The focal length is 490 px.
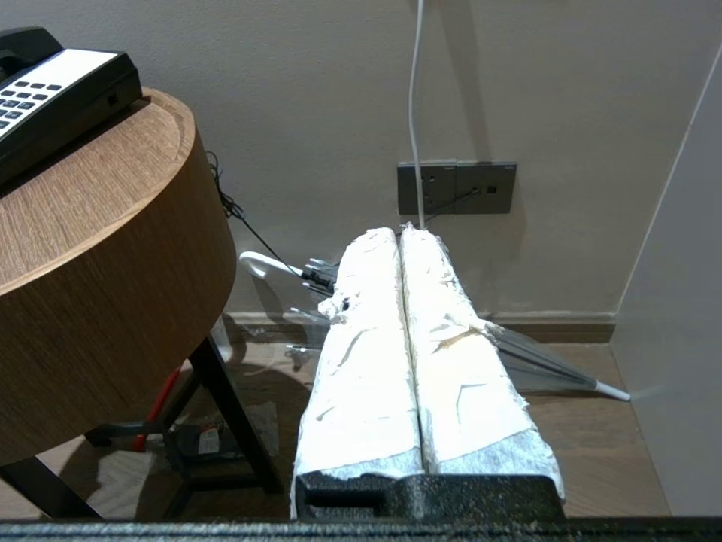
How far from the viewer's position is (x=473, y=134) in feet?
2.260

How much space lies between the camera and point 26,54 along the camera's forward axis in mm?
486

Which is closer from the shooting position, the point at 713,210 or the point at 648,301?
the point at 713,210

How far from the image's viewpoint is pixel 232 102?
0.678 metres

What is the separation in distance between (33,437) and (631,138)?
77.7 centimetres

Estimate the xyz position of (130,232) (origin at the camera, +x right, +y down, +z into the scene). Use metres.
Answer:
(-0.174, -0.028, 0.360)

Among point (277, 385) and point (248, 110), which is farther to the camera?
point (277, 385)

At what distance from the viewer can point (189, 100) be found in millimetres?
680

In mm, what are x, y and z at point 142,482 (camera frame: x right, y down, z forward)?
(-387, 375, 838)

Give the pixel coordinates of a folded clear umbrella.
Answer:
(548, 365)

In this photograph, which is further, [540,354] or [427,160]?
[540,354]

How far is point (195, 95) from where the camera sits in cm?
67.4

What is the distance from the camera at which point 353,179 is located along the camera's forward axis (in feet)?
2.493

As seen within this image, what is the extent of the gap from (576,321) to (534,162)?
39.0cm

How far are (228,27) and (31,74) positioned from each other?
23.6 centimetres

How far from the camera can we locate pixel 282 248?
2.877 ft

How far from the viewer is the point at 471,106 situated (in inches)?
25.97

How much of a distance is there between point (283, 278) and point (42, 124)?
538 millimetres
